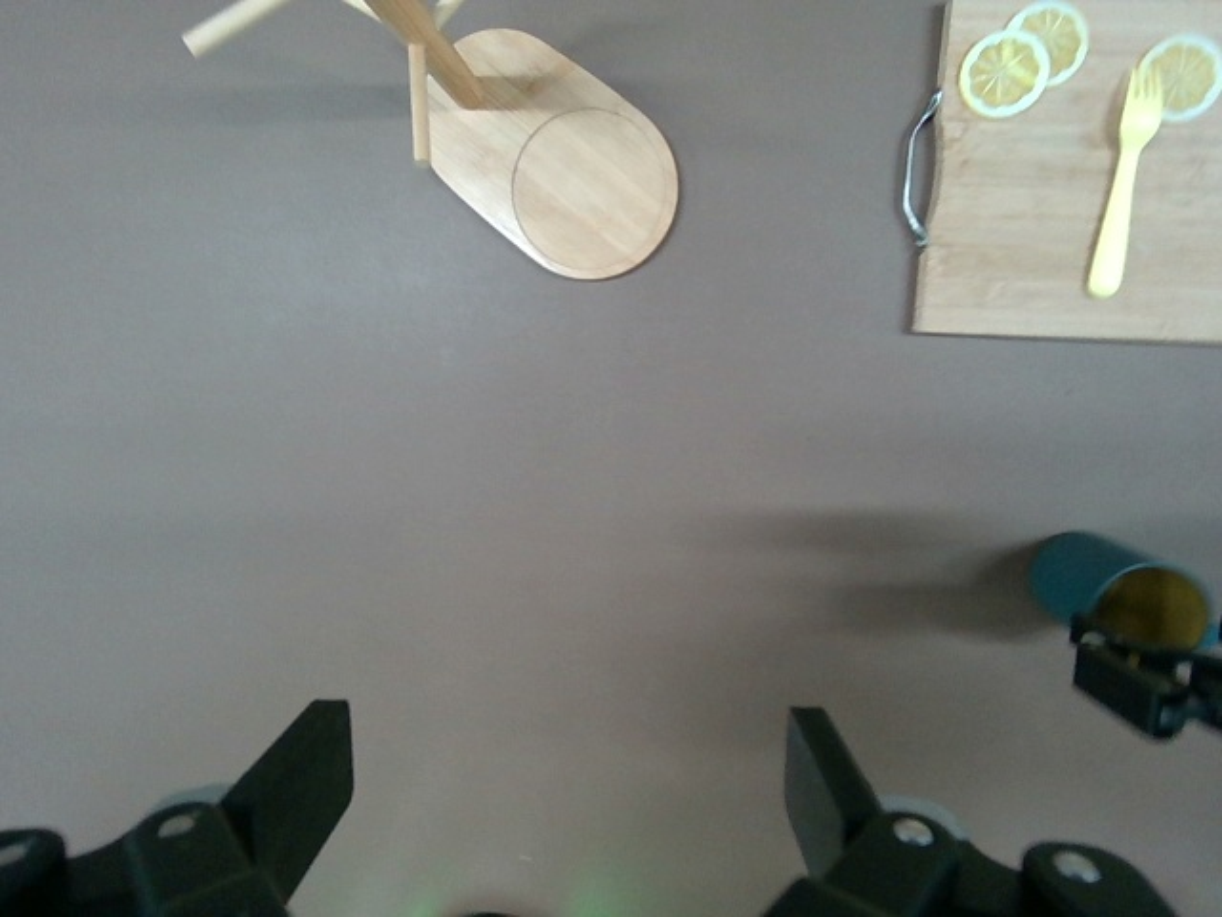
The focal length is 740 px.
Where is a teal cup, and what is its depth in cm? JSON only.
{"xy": [1152, 602], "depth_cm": 54.1}
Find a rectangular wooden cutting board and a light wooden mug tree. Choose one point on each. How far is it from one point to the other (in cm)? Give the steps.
Rectangular wooden cutting board: at (1024, 180), depth ≈ 54.3 cm
Light wooden mug tree: at (548, 153), depth ≈ 56.9 cm
Gap in the image plane ≈ 35.5 cm
Depth gap = 56.9 - 54.3 = 2.6 cm
Distance = sqrt(gap in the image plane^2 + depth gap^2) = sqrt(35.5^2 + 2.6^2) = 35.6 cm
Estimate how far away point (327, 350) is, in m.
0.613
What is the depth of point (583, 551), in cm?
63.0
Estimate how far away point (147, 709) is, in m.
0.680
